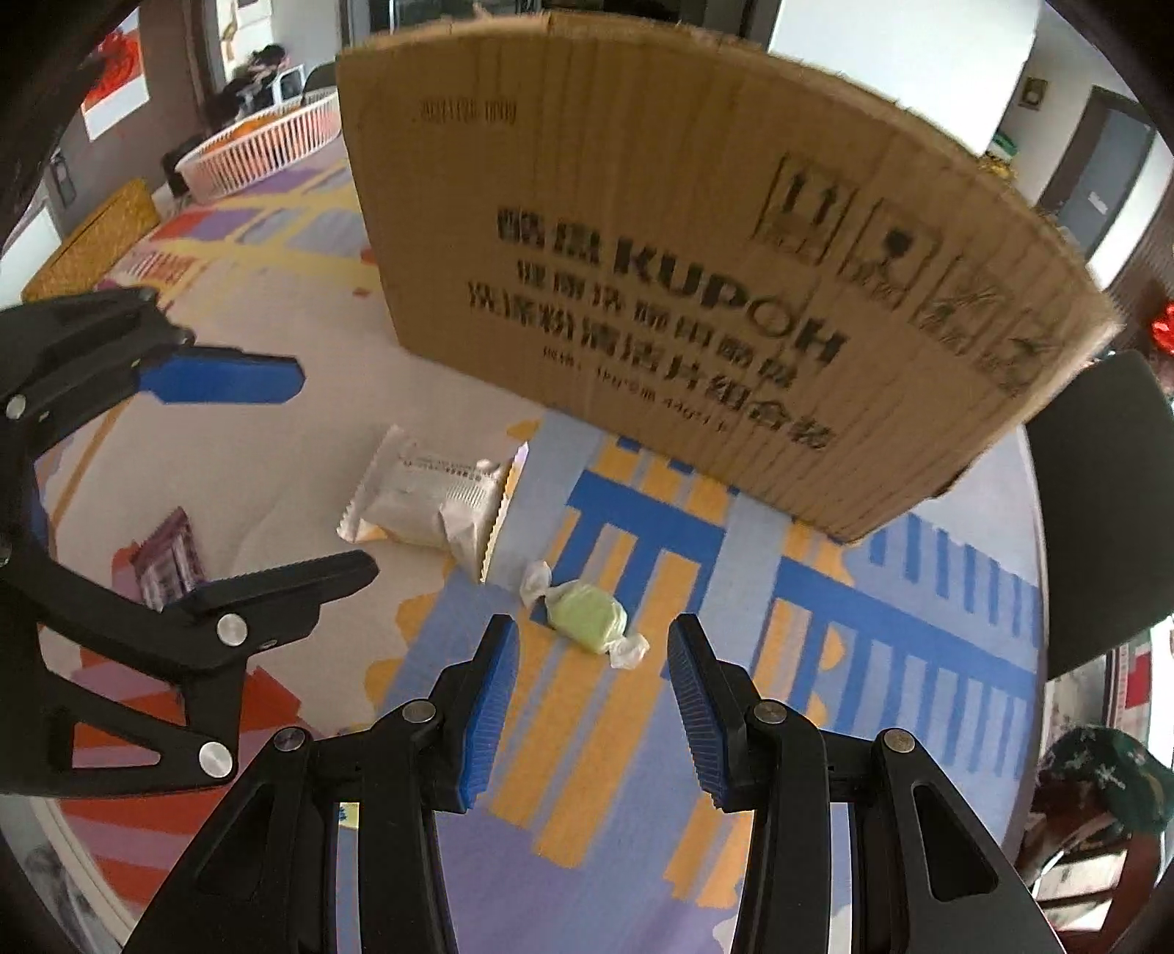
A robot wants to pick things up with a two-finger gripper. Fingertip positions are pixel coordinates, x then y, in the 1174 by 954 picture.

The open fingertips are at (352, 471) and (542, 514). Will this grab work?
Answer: Yes

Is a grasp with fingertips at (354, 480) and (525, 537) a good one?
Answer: Yes

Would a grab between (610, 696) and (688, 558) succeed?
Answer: No

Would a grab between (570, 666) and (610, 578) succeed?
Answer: Yes

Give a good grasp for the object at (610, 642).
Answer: [[567, 675], [626, 576]]

